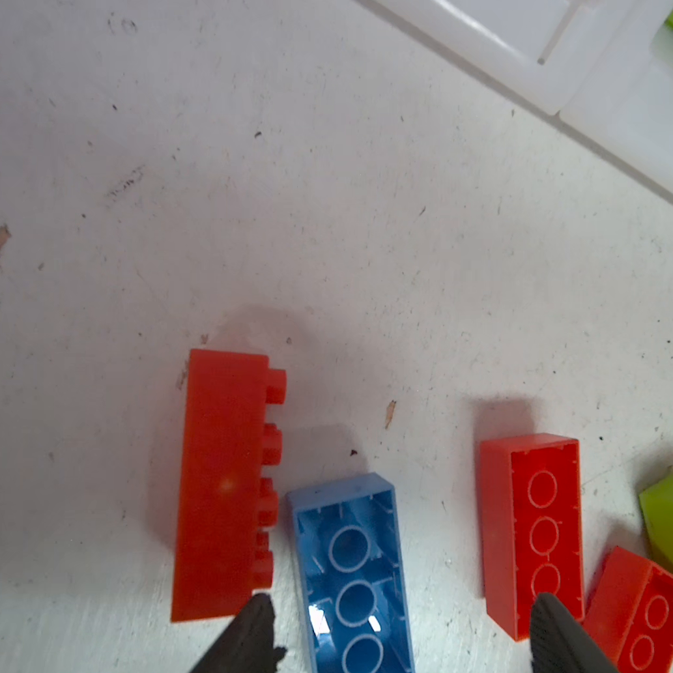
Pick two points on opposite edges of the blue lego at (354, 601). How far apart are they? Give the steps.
Actual span ~ 3.1 cm
Edges: (307, 608), (405, 594)
Apparent span = sqrt((405 - 307)**2 + (608 - 594)**2) = 99 px
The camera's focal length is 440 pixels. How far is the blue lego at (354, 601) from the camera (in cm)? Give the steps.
Depth = focal length * actual span / apparent span = 440 * 3.1 / 99 = 13.8 cm
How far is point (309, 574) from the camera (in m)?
0.134
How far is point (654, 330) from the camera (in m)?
0.209
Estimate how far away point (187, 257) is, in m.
0.136
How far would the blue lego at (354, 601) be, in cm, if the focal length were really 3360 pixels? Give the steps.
Depth = focal length * actual span / apparent span = 3360 * 3.1 / 99 = 105.2 cm
